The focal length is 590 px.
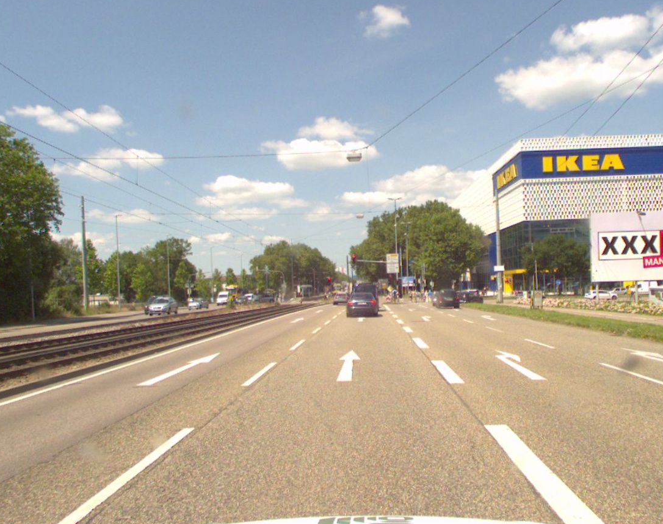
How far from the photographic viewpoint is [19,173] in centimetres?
4676

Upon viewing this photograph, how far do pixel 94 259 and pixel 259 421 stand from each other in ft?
215

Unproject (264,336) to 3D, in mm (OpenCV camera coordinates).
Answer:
(-2282, 2584, 20460)

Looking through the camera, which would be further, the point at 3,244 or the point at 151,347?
the point at 3,244

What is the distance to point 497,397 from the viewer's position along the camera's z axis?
7.97 m

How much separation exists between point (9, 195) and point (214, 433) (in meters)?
41.9

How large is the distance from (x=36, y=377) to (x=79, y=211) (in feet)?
184

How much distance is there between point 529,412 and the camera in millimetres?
7026

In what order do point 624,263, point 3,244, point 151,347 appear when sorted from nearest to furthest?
point 151,347
point 624,263
point 3,244

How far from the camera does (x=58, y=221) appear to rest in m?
48.5

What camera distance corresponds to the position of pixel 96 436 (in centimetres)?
642

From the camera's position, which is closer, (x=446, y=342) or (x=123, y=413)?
(x=123, y=413)

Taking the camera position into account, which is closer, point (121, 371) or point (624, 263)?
point (121, 371)

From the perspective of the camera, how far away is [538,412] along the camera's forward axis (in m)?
7.04

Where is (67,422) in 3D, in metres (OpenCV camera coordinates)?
(-3.23, 1.96, 7.35)

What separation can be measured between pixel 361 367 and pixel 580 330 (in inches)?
484

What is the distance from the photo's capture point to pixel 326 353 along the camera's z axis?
14185 millimetres

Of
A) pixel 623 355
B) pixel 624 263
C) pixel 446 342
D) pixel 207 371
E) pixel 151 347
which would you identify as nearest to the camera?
pixel 207 371

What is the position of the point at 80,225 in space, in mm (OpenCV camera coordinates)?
(-25901, -3565, 62960)

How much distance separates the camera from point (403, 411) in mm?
7194

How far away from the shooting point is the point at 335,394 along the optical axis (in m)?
8.53

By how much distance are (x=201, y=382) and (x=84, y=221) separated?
58.1 meters

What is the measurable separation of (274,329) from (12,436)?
1783cm
